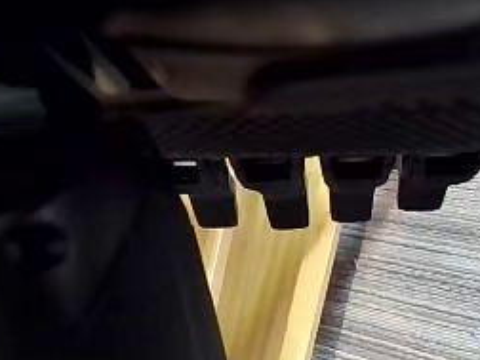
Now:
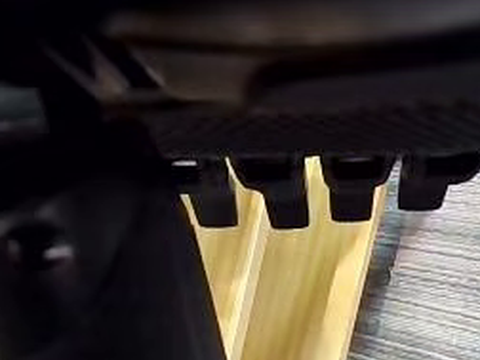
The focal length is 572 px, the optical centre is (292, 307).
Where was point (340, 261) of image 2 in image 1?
[306, 253]
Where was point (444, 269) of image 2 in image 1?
[409, 261]
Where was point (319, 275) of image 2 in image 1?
[285, 266]
